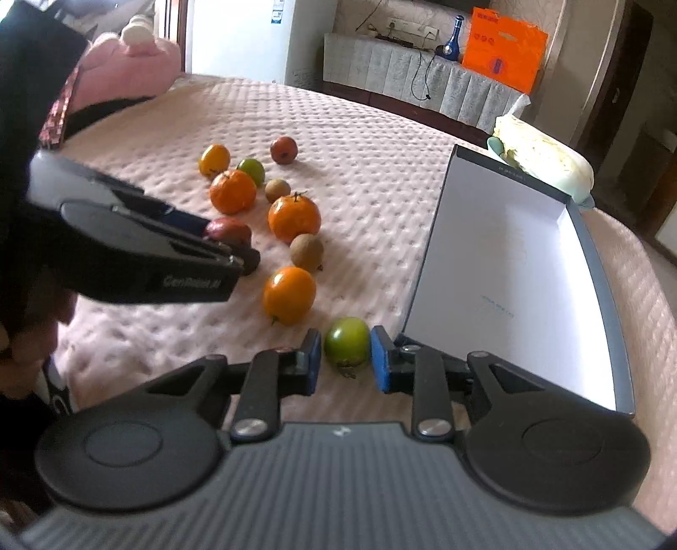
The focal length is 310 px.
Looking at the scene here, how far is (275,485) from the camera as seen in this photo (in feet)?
0.133

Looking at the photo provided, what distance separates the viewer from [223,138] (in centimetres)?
36.2

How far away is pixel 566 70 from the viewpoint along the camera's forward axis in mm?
1327

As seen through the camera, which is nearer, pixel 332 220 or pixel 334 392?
pixel 334 392

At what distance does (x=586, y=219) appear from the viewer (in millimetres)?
393

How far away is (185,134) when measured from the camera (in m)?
0.359

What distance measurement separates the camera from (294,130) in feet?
1.329

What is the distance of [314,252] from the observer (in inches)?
8.44

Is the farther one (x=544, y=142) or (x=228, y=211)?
(x=544, y=142)

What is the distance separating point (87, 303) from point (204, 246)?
4.64 inches

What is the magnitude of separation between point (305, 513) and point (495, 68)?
1844 mm

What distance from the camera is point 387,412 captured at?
0.158 m

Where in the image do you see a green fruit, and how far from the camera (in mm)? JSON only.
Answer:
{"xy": [346, 342], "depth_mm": 146}

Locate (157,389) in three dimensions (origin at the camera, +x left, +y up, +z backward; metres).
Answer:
(0.048, -0.034, -0.066)

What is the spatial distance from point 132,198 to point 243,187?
103 mm

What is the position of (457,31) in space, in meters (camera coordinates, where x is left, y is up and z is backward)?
(-0.695, 1.400, -1.453)

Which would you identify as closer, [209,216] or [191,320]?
[191,320]

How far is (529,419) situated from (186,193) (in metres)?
0.305
